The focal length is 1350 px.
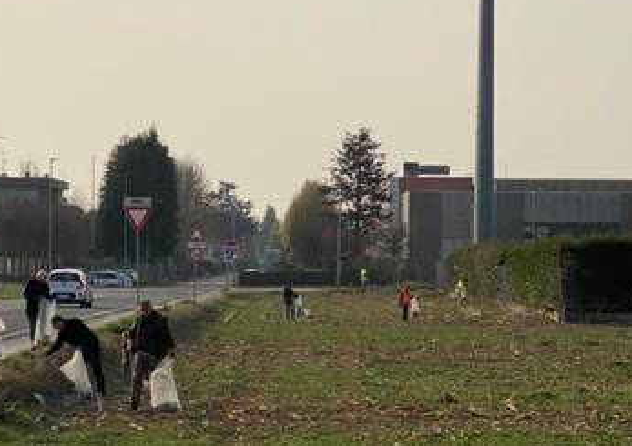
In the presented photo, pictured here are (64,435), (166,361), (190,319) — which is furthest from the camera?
(190,319)

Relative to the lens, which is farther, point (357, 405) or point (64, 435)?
point (357, 405)

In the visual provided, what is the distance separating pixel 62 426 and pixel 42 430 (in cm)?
40

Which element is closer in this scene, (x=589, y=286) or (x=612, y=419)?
(x=612, y=419)

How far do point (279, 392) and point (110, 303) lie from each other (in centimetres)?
4173

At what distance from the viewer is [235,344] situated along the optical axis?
32.7 metres

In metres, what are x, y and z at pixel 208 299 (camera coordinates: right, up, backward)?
(-5.08, -3.62, -63.59)

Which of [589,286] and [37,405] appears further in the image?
[589,286]

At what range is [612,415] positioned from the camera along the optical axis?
16.6 meters

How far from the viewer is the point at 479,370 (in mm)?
24453

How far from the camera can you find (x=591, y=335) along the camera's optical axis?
36998 millimetres

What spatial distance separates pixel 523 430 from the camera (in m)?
15.1

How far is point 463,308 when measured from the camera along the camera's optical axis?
57.8 metres

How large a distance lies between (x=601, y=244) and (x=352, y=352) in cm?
1900

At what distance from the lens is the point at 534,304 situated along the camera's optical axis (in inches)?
1990

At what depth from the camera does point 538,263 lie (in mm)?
50108

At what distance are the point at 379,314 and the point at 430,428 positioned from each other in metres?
37.5

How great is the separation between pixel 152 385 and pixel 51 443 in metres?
3.37

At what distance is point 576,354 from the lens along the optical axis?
29.2 meters

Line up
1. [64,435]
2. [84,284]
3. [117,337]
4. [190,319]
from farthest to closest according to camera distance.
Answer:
[84,284] > [190,319] > [117,337] > [64,435]

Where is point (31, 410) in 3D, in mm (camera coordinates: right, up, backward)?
(-3578, -2362, -16766)

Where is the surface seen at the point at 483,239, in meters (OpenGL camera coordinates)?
(8.15, -0.81, -66.37)

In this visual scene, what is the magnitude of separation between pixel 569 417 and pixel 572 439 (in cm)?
226
